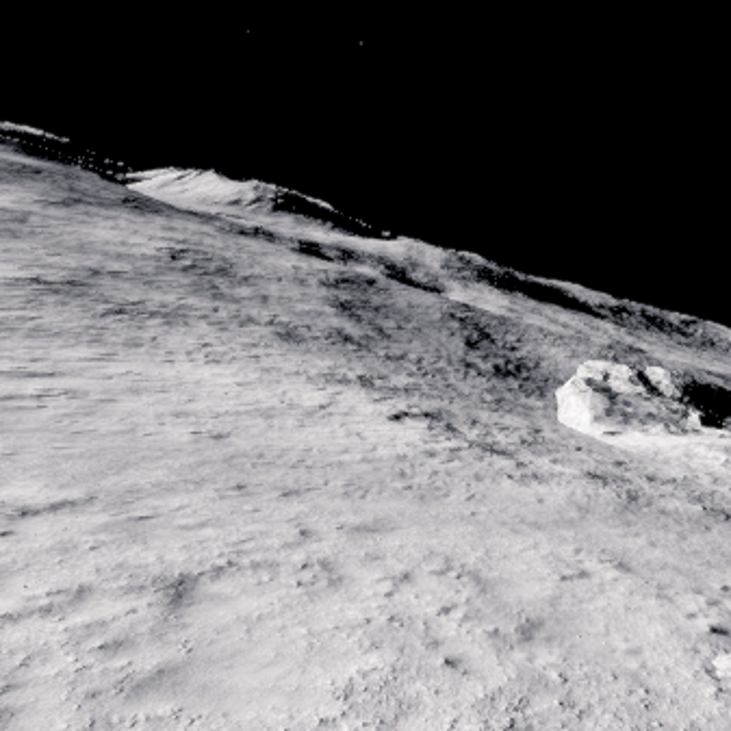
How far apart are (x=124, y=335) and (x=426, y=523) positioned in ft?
98.5

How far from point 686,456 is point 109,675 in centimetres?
3185

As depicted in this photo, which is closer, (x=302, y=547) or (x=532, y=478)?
(x=302, y=547)

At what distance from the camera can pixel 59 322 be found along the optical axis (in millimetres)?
39296

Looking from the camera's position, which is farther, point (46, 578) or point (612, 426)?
point (612, 426)

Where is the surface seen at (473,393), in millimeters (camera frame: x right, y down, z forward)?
(7587, 1659, 48715)

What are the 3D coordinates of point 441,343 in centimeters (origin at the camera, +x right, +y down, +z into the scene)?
(769, -253, 6964)

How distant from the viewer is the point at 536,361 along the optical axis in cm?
7466

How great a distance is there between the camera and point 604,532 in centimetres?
1419

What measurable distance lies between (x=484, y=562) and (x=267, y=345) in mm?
36441

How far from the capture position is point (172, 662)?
703 centimetres

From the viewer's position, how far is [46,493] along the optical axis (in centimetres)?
1154

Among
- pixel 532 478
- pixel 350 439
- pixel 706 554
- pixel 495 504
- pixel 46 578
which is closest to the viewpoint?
pixel 46 578

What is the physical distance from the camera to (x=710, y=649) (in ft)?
29.2

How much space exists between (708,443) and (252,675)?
33455 millimetres

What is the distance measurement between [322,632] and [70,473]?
674 centimetres

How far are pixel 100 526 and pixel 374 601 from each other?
4.10 meters

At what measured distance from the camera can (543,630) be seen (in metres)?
8.87

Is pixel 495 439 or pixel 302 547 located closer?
pixel 302 547

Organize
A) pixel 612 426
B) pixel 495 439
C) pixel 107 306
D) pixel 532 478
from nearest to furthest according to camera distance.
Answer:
pixel 532 478
pixel 495 439
pixel 612 426
pixel 107 306

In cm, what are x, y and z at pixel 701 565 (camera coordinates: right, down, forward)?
(594, 341, 1273)

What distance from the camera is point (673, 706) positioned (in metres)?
7.38

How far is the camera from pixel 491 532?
42.5ft
